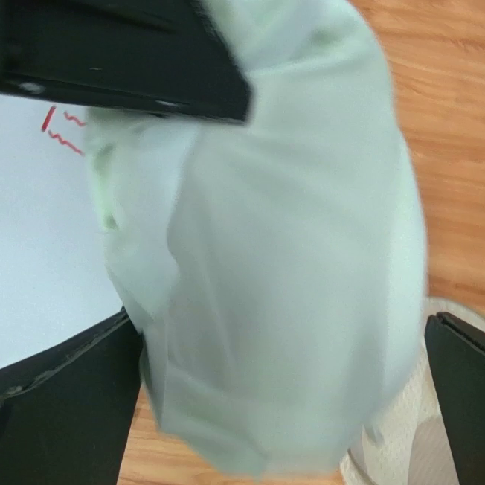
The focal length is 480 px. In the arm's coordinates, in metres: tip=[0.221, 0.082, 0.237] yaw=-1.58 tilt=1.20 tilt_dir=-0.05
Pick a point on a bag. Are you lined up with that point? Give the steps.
Bag: pixel (259, 213)
Spot straight below the gripper: (267, 381)
Gap right in the image ≈ -0.008 m
Gap up in the image ≈ 0.035 m
Image right, in the arm's axes = (cos(yaw), sin(yaw)) = (cos(-1.58), sin(-1.58)) = (-0.009, -1.000)
Image up, in the arm's axes = (-sin(yaw), cos(yaw)) = (1.000, -0.009)
Move = gap right * image right + gap up * image up = -0.008 * (-0.009, -1.000) + 0.035 * (1.000, -0.009) = (0.035, 0.008) m
Goal = tip + move = (0.221, 0.082) + (0.035, 0.008) = (0.256, 0.090) m
Distance to move = sqrt(0.035^2 + 0.008^2) = 0.036 m
Lined up (within 0.02 m)? 0.036 >= 0.02, so no
